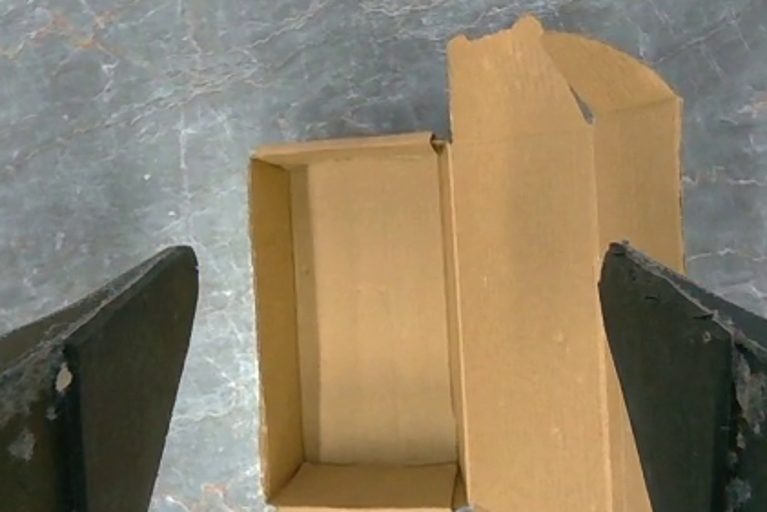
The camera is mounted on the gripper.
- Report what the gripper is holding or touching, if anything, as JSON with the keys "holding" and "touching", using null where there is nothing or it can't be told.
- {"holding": null, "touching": null}
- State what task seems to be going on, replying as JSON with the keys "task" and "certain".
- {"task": "possibly closing the open cardboard box or putting something in it", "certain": false}
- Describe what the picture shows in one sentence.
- An open, empty cardboard box with its lid folded out to the right lies on a grey marbled surface, seen between two dark gripper fingers.
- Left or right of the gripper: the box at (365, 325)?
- left
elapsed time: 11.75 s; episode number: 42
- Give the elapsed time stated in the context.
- 11.75 s
